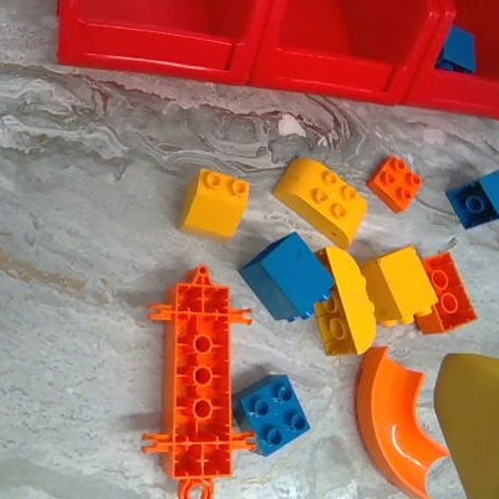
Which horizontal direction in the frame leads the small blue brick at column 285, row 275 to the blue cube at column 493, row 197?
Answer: right
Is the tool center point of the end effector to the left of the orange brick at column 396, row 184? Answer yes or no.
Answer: yes
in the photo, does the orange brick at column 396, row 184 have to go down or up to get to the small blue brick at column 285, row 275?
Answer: down
